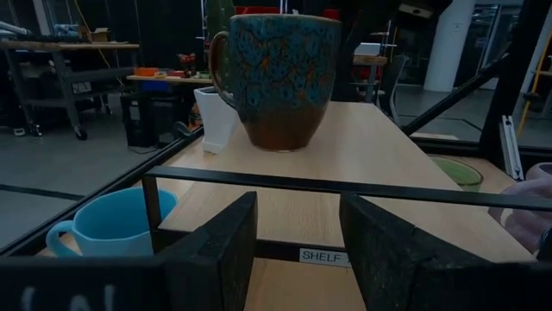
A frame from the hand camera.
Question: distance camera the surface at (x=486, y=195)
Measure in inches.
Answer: roughly 5.2in

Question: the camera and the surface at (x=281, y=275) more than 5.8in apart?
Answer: yes

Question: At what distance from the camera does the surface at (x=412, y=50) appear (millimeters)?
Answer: roughly 4829mm

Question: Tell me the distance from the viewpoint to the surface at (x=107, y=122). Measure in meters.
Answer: roughly 4.125m

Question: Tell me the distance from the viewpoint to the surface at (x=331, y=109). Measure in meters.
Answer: roughly 0.445m

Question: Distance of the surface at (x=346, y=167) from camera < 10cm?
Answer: no

